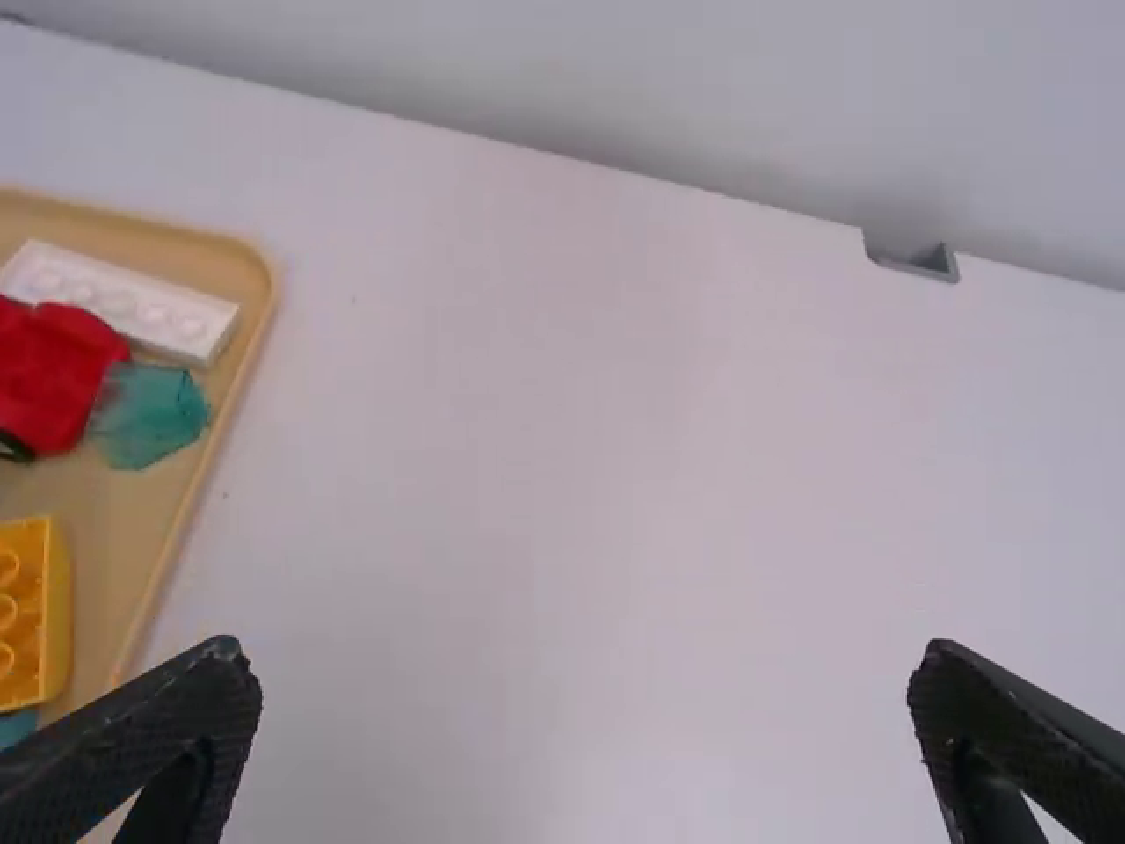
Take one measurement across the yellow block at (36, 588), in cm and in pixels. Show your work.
True size ≈ 6.5 cm
Opposite edges: (36, 517), (36, 705)
Size in the image = 705 - 517 = 188 px
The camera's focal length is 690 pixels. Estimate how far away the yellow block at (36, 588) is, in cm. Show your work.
Depth = focal length × true size / size in the image = 690 × 6.5 / 188 = 23.9 cm
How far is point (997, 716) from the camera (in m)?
0.077
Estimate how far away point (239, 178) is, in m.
0.365
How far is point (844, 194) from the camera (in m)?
0.462
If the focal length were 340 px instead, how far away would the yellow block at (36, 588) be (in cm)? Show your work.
Depth = focal length × true size / size in the image = 340 × 6.5 / 188 = 11.8 cm
